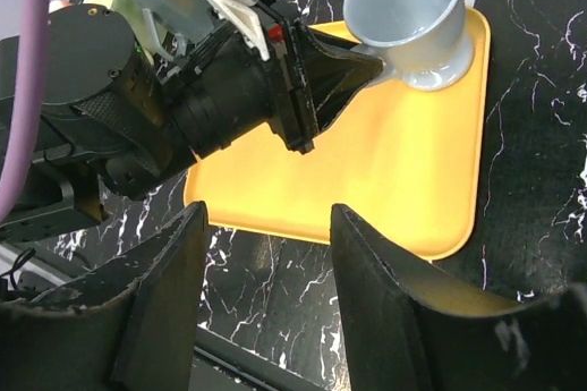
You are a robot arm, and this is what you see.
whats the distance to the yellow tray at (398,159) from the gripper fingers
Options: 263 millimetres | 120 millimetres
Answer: 263 millimetres
